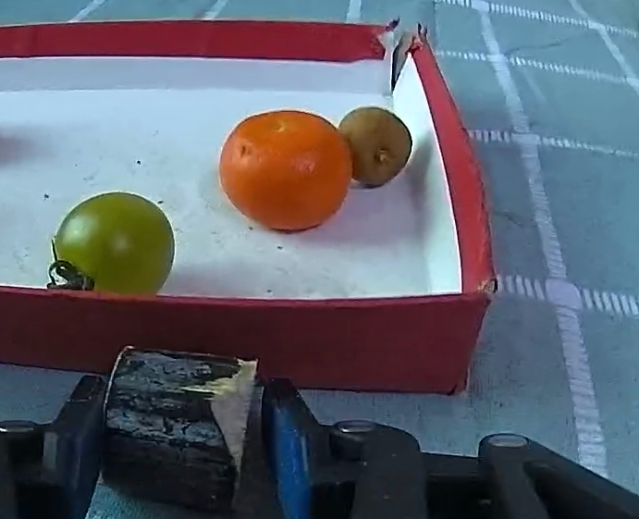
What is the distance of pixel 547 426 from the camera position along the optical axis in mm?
176

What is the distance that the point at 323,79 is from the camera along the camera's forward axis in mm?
319

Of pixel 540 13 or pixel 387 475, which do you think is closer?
pixel 387 475

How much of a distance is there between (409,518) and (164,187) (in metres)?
0.20

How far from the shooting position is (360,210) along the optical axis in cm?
24.9

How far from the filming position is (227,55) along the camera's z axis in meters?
0.31

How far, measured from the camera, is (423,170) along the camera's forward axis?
10.15 inches

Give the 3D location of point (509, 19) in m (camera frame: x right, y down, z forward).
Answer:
(0.139, -0.164, 0.455)

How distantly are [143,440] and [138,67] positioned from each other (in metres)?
0.24

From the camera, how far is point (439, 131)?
0.822 ft

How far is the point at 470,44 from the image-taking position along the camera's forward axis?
15.86 inches

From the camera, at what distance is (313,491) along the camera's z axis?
0.303 ft

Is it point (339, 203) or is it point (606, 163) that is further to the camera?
point (606, 163)

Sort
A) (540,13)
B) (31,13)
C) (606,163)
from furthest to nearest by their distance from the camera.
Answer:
(540,13), (31,13), (606,163)

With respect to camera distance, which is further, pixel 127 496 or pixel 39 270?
pixel 39 270

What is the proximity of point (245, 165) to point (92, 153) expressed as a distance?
8.4 cm

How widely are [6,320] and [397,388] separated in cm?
10.2

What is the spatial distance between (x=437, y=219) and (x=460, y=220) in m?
0.02

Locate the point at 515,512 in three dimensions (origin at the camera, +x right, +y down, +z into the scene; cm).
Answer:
(2.4, 2.9, 7.5)

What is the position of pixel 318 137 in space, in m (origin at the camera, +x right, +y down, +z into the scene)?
(0.000, -0.040, 0.225)

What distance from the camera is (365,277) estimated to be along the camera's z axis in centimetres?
22.0

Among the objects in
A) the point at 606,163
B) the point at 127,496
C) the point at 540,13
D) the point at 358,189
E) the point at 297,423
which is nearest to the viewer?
the point at 297,423

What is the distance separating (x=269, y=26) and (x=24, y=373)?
204 millimetres
